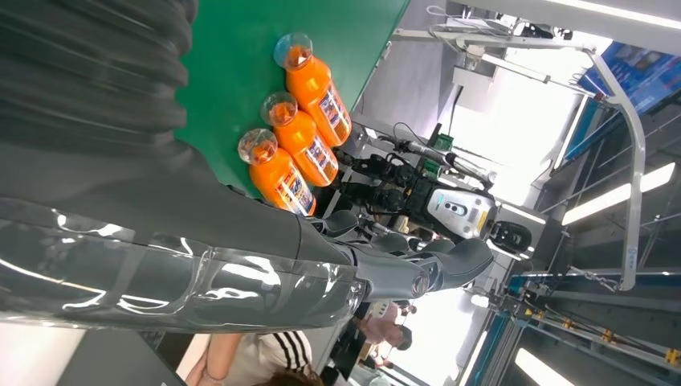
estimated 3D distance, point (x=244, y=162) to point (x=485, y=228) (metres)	1.5
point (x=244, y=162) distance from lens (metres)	0.6
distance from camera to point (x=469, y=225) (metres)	1.8
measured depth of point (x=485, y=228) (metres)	1.8
